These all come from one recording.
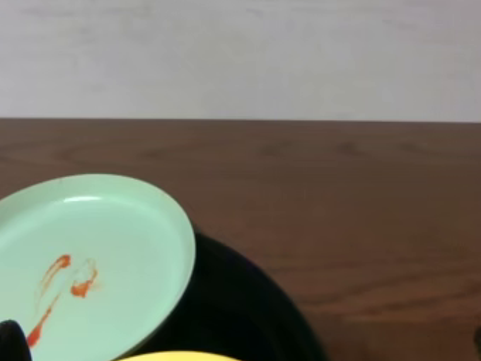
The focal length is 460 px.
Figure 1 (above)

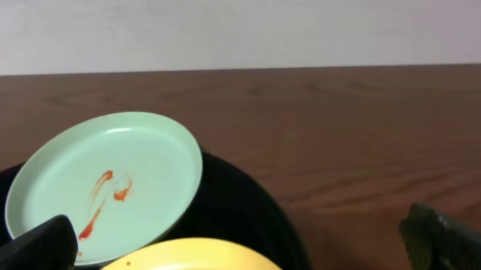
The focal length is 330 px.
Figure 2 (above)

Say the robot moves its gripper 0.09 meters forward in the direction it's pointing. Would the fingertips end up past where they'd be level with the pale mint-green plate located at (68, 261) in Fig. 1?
Nope

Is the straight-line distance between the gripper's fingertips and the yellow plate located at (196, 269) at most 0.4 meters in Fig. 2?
Yep

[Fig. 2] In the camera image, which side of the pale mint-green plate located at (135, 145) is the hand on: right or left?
right

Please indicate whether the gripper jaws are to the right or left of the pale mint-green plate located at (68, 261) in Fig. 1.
right

